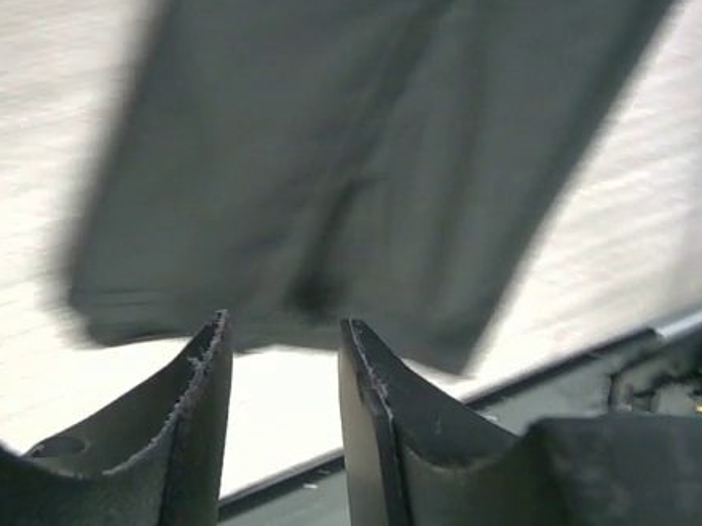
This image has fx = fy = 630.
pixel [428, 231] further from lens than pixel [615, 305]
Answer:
no
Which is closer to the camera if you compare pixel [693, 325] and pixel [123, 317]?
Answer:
Pixel [123, 317] is nearer.
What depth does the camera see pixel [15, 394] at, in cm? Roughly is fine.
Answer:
Around 26 centimeters.
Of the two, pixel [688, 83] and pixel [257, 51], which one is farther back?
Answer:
I'd go with pixel [688, 83].
